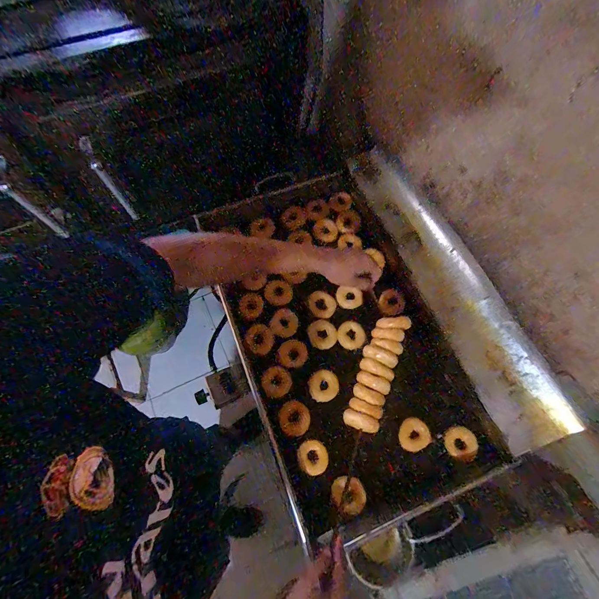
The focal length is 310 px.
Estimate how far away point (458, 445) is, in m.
0.711
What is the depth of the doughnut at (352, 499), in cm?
66.7
